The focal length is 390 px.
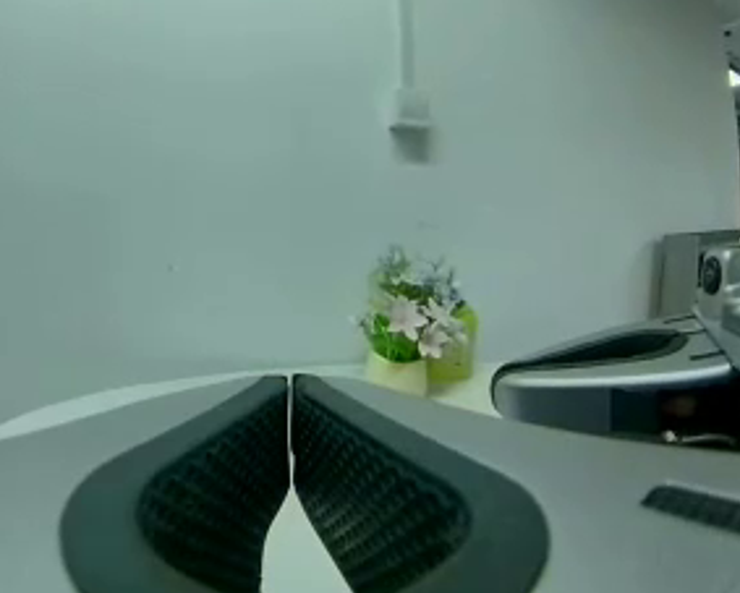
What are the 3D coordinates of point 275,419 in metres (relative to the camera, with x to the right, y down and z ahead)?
(-0.025, 0.035, 0.112)

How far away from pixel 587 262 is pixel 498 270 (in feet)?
1.17

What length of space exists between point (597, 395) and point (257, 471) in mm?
140

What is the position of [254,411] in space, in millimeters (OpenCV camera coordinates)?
(-29, 31, 103)

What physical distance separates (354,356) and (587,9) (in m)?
1.32

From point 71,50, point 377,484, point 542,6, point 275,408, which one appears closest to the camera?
point 377,484

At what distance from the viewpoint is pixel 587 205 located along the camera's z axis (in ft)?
3.83

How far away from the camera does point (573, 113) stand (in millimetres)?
1091

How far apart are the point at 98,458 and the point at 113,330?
825 mm

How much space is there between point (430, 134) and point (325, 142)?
10.66 inches

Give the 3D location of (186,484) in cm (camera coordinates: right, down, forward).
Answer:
(-3.5, 4.1, 7.7)

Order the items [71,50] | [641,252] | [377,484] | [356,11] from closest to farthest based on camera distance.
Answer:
[377,484] → [71,50] → [356,11] → [641,252]

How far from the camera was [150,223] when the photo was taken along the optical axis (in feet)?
2.37

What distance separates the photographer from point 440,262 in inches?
39.20

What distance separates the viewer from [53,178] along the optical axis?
0.62 m

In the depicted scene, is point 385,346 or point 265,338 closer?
point 385,346

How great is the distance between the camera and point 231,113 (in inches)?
28.76

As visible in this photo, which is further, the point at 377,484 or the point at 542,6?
the point at 542,6

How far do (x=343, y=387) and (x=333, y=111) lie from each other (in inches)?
32.55

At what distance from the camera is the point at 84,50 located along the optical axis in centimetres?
57.2

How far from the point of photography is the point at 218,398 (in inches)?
4.10

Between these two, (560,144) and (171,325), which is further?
(560,144)

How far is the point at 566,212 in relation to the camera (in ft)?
3.73
